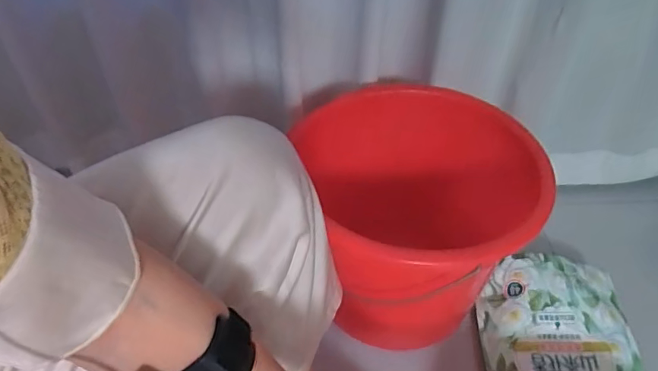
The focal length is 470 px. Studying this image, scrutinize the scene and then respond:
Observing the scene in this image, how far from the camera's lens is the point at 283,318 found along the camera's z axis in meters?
0.431

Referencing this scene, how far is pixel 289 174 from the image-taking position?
0.363 metres

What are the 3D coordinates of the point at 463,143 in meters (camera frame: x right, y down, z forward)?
(0.199, -0.063, 0.693)

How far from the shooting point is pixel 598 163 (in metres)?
0.919

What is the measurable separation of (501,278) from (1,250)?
27.37 inches

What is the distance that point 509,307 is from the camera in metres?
0.713

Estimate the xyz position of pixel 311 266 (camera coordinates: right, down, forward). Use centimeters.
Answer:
(-1.7, 7.8, 44.8)

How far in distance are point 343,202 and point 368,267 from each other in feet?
0.866

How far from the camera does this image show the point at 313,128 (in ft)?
2.243

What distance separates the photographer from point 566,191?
89.9cm

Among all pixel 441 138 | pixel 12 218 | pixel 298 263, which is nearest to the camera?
pixel 12 218

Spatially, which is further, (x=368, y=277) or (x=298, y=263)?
(x=368, y=277)

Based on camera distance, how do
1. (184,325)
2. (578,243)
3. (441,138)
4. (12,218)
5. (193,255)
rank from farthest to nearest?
(578,243), (441,138), (193,255), (184,325), (12,218)

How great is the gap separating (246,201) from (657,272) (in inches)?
37.39

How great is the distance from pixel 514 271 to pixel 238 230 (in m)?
0.539

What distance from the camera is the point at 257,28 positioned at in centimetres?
75.7

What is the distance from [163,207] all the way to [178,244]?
2.8 cm

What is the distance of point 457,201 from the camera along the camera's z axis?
0.742 metres

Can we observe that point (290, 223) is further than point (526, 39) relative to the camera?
No

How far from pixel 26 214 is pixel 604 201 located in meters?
1.001

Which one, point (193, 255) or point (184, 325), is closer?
point (184, 325)

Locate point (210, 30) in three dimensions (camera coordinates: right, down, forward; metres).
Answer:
(-0.192, -0.249, 0.754)

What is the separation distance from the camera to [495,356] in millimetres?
692
